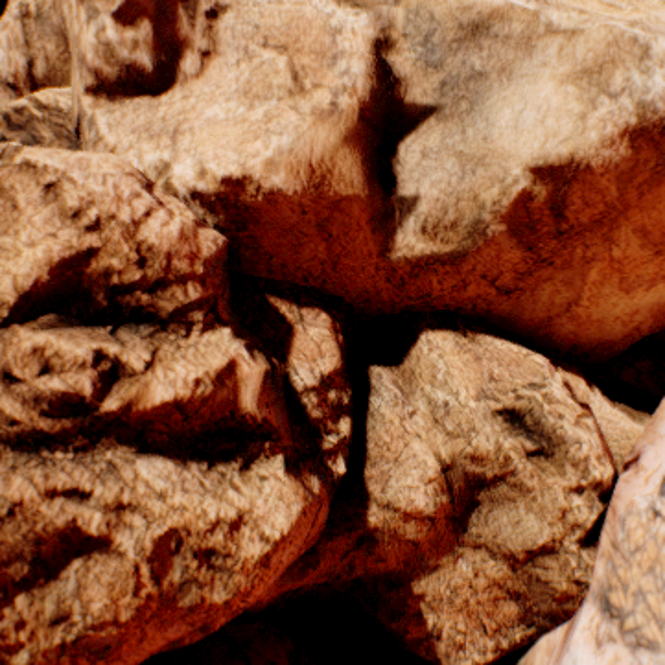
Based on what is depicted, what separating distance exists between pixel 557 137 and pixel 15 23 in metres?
8.78

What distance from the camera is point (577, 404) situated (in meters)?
8.39

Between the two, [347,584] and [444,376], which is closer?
[444,376]

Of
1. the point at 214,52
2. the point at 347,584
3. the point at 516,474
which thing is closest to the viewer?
the point at 214,52

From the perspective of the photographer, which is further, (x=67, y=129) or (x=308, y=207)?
(x=67, y=129)

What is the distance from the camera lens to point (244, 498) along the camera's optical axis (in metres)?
7.39

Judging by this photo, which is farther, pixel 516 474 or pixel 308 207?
pixel 516 474

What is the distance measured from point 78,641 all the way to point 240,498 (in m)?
2.70

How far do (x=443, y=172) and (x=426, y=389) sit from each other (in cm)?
325

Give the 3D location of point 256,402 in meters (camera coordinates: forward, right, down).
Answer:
(7.34, -0.87, 0.79)

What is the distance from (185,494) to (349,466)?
260 centimetres

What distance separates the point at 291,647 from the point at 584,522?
6.51 meters

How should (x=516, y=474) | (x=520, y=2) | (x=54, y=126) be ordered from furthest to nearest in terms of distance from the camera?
(x=54, y=126), (x=516, y=474), (x=520, y=2)

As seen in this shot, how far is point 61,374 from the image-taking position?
668 centimetres

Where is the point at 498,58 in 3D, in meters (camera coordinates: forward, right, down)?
(6.86, 2.09, -3.45)

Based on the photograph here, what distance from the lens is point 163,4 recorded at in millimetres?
7349

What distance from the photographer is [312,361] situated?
8.28 meters

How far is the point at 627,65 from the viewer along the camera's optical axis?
19.5ft

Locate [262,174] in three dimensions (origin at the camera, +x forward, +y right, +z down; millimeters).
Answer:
(7049, -824, -1947)

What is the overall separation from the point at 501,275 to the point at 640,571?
12.9ft

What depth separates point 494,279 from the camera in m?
8.19

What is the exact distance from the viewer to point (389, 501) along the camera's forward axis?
881 cm

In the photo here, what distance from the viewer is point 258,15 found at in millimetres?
7775
